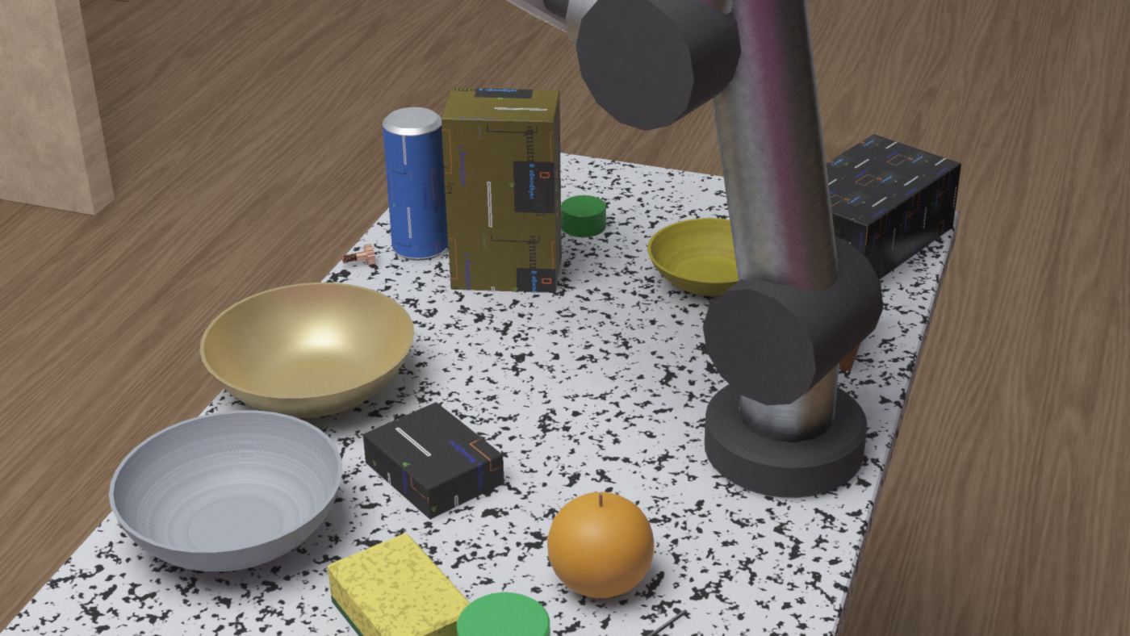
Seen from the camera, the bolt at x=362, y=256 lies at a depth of 1.5 m.
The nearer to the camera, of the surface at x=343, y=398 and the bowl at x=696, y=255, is the surface at x=343, y=398.
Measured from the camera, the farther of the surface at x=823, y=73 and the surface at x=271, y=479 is the surface at x=823, y=73.
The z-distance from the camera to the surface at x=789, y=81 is 1.1 m.
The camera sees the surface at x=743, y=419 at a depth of 1.2 m.
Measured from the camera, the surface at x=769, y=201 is 1.1 m away.
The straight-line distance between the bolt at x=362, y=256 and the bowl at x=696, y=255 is 0.3 m.
